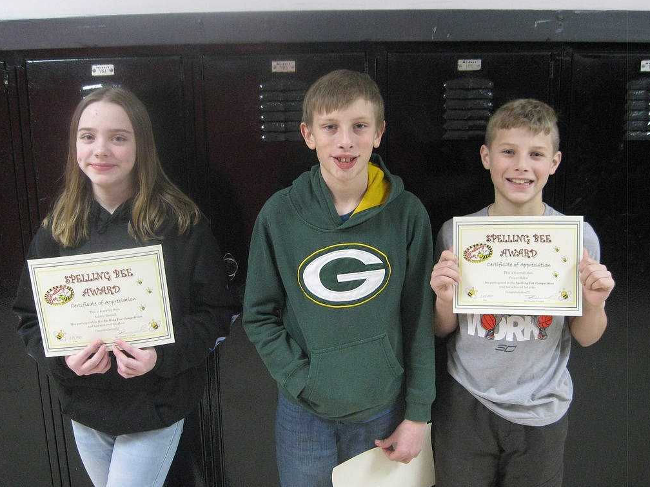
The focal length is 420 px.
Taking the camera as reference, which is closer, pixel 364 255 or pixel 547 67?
pixel 364 255

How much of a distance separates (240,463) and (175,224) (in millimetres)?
1070

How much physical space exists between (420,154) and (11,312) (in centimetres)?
177

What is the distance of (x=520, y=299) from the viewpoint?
1.30 m

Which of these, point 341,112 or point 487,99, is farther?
point 487,99

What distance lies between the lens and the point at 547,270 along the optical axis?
130 centimetres

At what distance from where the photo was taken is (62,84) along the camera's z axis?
5.18 feet

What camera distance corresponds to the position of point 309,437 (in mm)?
1353

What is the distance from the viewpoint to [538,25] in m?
1.58

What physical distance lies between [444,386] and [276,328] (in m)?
0.64

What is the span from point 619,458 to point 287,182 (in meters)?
1.81

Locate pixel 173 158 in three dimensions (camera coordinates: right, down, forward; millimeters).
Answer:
(-588, -328, 1625)

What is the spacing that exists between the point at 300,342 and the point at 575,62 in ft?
4.77

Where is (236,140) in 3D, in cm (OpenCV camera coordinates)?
(-34, -39, 162)

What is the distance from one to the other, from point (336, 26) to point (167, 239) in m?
0.97

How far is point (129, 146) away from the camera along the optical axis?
4.54 feet

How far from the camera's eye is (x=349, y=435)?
1.36m

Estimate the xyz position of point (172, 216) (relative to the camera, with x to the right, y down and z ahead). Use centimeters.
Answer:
(-51, -9, 140)

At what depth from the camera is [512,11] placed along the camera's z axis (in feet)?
5.14

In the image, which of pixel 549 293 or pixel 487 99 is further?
pixel 487 99

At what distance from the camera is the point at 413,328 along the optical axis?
4.39 ft
